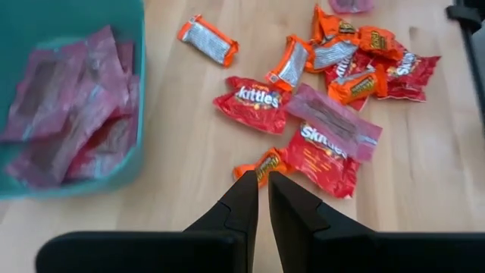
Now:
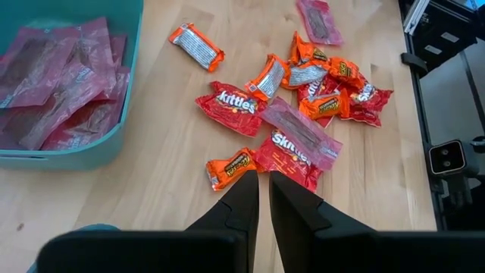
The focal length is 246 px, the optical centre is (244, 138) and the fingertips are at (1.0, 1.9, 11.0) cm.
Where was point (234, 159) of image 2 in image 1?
[262, 161]
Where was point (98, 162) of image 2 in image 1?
[122, 182]
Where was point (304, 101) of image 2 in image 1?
[333, 85]
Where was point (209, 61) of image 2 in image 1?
[223, 55]
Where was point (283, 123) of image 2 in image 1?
[312, 114]
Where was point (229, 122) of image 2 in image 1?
[252, 121]
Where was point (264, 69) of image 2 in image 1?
[285, 54]
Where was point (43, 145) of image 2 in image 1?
[68, 171]
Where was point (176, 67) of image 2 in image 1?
[189, 67]
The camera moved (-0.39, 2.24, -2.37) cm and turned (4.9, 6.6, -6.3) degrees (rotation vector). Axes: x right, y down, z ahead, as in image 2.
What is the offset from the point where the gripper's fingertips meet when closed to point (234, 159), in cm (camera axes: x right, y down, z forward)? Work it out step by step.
Match in image 1: (262, 161)
Lens distortion: small
With the camera's turn undone = (262, 161) rotated by (-4.9, -6.6, 6.3) degrees = (230, 183)
Parallax in y = 183 - 159 = 24 px
Pixels from centre = 183 - 138 = 45 px
Depth = (focal length · move down - pixels from centre · move ahead) / parallax = (246 · 2.24 - 45 · (-2.37)) / 24 = (551.04 - (-106.65)) / 24 = 657.69 / 24 = 27.4 cm
Right of the camera = (x - centre x) · depth / focal length = (234 - 244) · 27.4 / 246 = -1.1 cm
Down from the camera = (y - centre y) · depth / focal length = (159 - 138) · 27.4 / 246 = 2.3 cm
Offset = (right, down, depth) - fingertips = (-1.1, 2.3, 27.4) - (1.0, 1.9, 11.0) = (-2.1, 0.4, 16.4) cm
Would closing now pinch that exact spot? no
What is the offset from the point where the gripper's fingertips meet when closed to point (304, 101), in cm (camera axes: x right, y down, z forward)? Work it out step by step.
Match in image 1: (333, 85)
Lens distortion: small
With the camera's turn undone = (333, 85) rotated by (-4.9, -6.6, 6.3) degrees = (305, 116)
Parallax in y = 116 - 101 = 15 px
Pixels from centre = 116 - 138 = -22 px
Depth = (focal length · move down - pixels from centre · move ahead) / parallax = (246 · 2.24 - (-22) · (-2.37)) / 15 = (551.04 - 52.14) / 15 = 498.9 / 15 = 33.3 cm
Right of the camera = (x - centre x) · depth / focal length = (304 - 244) · 33.3 / 246 = 8.1 cm
Down from the camera = (y - centre y) · depth / focal length = (101 - 138) · 33.3 / 246 = -5.0 cm
Offset = (right, down, depth) - fingertips = (8.1, -5.0, 33.3) - (1.0, 1.9, 11.0) = (7.1, -6.9, 22.3) cm
Would closing now pinch that exact spot? no
